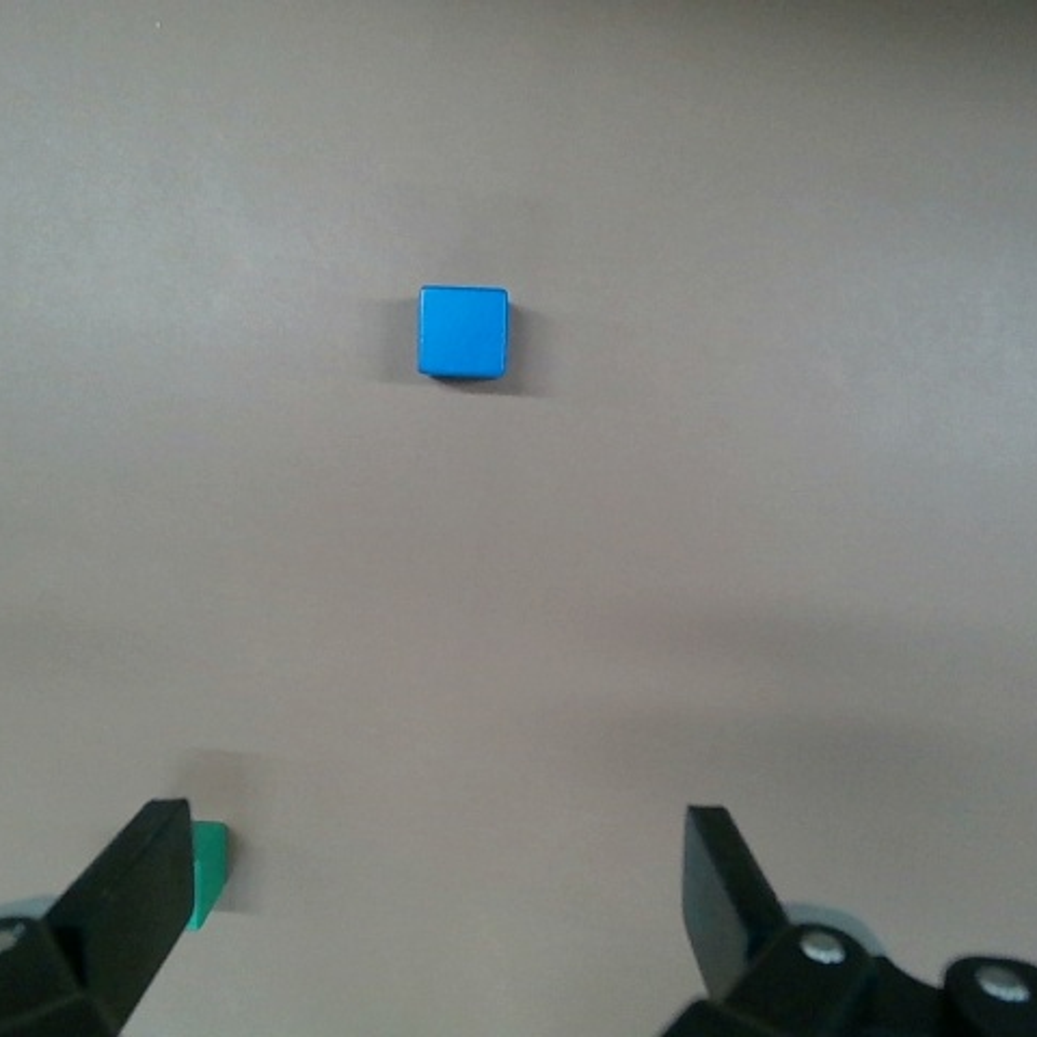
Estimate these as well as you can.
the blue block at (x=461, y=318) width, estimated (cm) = 4.9
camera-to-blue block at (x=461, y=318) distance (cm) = 47.8
